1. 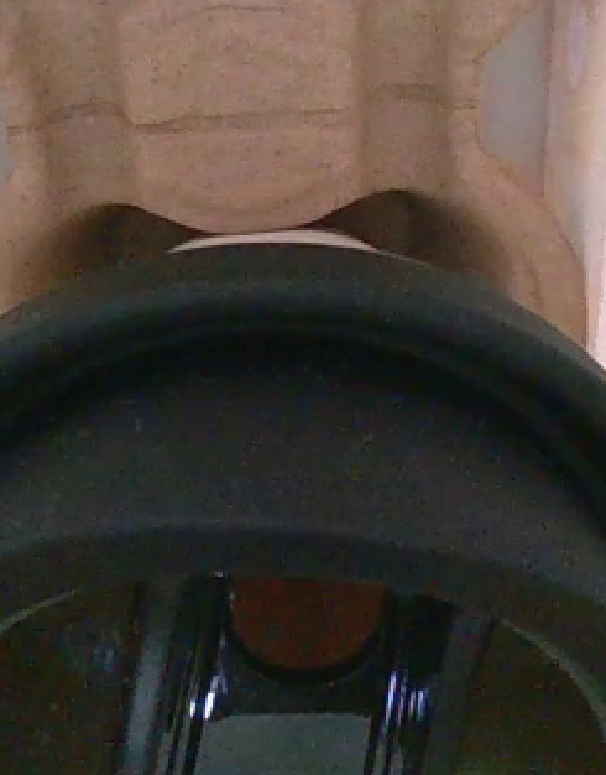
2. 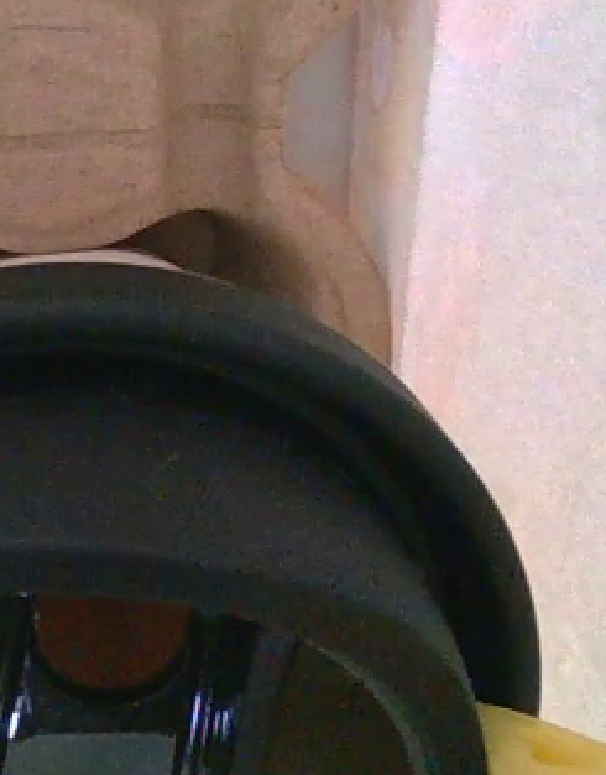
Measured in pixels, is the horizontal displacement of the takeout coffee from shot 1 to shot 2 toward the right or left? Left.
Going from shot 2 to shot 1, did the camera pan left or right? Left.
